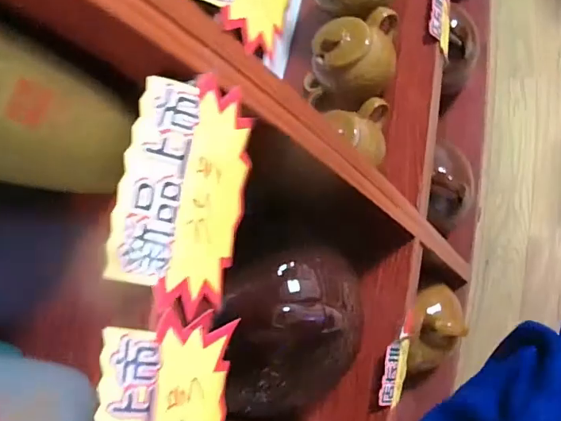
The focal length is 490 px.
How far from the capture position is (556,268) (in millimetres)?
1031

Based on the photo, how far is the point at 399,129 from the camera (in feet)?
2.513

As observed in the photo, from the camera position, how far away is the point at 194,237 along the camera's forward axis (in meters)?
0.306

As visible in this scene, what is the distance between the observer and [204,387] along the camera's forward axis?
312 mm

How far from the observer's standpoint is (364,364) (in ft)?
2.347

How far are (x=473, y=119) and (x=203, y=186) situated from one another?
1135mm

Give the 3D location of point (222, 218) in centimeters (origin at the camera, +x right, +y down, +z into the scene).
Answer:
(-4.0, 0.5, 33.5)

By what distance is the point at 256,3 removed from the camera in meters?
0.340

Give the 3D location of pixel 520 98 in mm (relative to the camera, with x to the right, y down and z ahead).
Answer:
(612, -314, 1149)

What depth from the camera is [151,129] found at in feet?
0.927

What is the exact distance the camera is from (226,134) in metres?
0.329

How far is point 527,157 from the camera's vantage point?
3.668 feet

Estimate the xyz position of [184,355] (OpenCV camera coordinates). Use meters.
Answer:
(-0.062, 0.090, 0.296)
